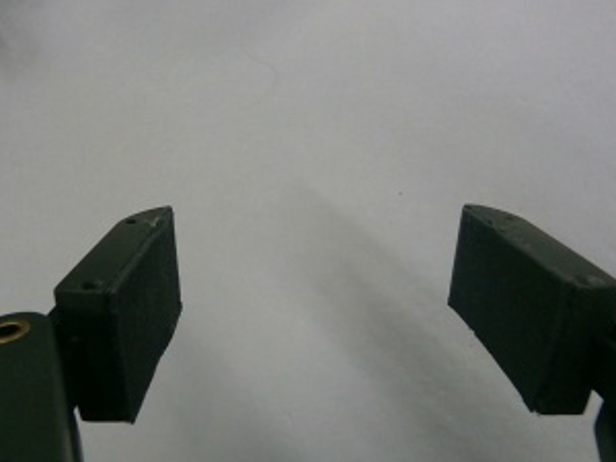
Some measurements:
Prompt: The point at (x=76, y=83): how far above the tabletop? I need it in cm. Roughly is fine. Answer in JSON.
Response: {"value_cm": 0}

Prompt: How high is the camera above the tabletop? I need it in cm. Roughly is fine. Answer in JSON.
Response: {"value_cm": 15}

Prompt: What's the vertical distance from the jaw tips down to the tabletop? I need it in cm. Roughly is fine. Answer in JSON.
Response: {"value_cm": 4}

